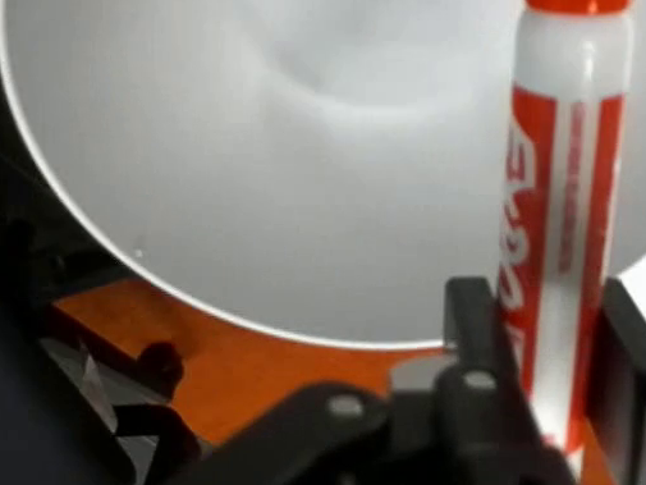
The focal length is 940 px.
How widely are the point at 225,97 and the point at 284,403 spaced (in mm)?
150

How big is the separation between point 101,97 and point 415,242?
0.096 m

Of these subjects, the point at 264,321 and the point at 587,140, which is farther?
the point at 264,321

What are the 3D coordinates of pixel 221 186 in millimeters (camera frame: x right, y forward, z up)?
(-27, 256, 15)

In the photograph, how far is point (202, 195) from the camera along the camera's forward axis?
25.3 cm

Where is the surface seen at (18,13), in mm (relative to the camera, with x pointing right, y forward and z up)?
(-63, 198, 48)

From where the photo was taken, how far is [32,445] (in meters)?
0.928

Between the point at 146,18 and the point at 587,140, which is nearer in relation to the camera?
the point at 587,140

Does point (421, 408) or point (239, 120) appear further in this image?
point (239, 120)

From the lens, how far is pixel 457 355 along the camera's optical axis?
5.57 inches

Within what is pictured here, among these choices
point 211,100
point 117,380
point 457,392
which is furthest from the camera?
point 117,380

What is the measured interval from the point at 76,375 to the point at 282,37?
2.876ft

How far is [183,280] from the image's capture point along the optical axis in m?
0.243

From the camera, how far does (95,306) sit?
1.434 metres

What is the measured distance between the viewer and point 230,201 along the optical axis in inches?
10.12

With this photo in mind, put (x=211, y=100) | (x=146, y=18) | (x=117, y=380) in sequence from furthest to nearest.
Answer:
(x=117, y=380), (x=211, y=100), (x=146, y=18)

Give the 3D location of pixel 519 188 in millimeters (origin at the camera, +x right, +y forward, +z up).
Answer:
(30, 143, 8)

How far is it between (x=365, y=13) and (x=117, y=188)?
3.26 inches

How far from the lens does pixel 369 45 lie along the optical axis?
26.3cm

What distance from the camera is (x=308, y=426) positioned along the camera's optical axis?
11.5cm

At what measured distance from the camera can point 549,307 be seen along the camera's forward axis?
14.8 centimetres

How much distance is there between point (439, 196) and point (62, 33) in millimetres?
116

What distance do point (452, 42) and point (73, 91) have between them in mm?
106
